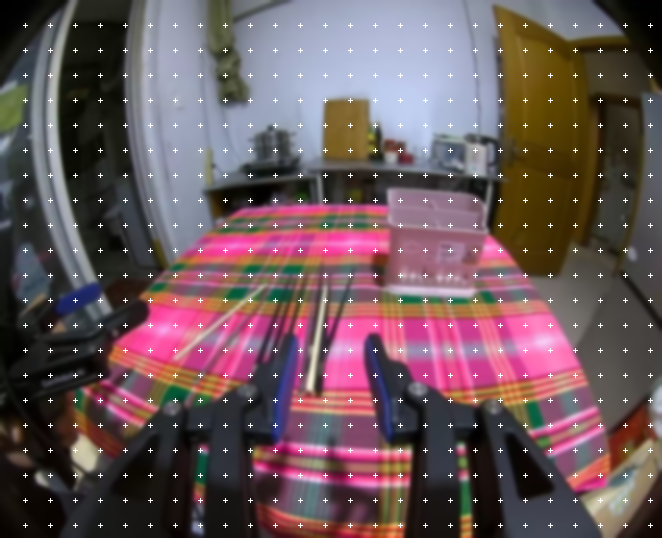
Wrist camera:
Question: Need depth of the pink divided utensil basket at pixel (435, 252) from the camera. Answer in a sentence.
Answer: Seen from the camera, the pink divided utensil basket at pixel (435, 252) lies at a depth of 33.9 cm.

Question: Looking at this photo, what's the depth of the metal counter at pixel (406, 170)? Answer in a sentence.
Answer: The z-distance from the camera to the metal counter at pixel (406, 170) is 125.8 cm.

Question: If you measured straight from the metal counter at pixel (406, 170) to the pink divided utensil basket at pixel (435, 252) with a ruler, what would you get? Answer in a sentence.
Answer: The direct distance between the metal counter at pixel (406, 170) and the pink divided utensil basket at pixel (435, 252) works out to 110.5 cm.

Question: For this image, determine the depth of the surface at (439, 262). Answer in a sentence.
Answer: The image puts the surface at (439, 262) at a depth of 34.5 cm.

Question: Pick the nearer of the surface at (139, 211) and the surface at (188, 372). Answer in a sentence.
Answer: In the depth comparison of the surface at (139, 211) and the surface at (188, 372), the closer one is the surface at (188, 372).

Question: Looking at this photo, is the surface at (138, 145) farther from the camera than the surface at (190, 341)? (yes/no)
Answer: yes

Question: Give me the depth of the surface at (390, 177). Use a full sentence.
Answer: The distance from the camera to the surface at (390, 177) comes out to 161.4 cm.

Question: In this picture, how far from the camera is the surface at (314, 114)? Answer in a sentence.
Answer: The camera is separated from the surface at (314, 114) by 154.1 cm.

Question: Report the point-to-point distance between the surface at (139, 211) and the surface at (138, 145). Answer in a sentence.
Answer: The surface at (139, 211) and the surface at (138, 145) sit about 68.6 cm from each other.

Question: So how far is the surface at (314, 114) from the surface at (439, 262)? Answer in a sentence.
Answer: The 3D distance between the surface at (314, 114) and the surface at (439, 262) comes to 167.6 cm.

